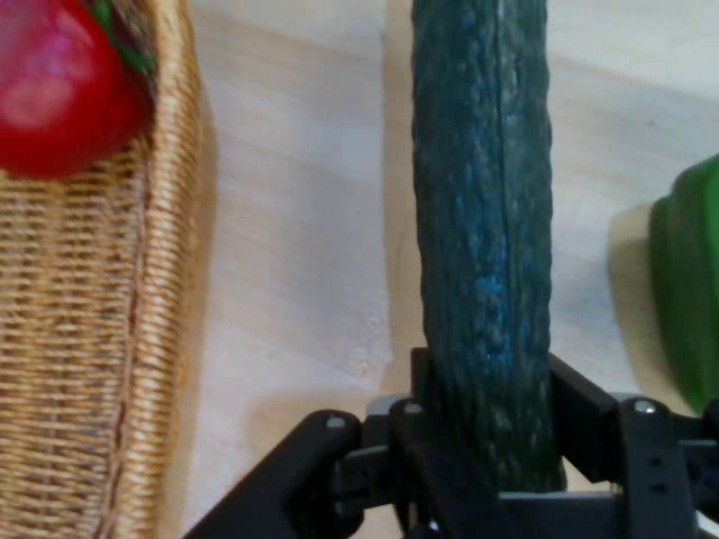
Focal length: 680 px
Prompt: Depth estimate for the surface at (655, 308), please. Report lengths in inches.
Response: It's 9.5 in away.

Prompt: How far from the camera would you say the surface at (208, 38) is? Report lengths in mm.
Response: 297 mm or so.

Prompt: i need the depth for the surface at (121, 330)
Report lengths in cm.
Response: Roughly 26.4 cm.

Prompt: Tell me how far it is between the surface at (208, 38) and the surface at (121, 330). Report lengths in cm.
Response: Roughly 13.1 cm.

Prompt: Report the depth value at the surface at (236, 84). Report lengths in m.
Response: Approximately 0.289 m.

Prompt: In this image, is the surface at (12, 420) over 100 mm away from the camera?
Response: Yes

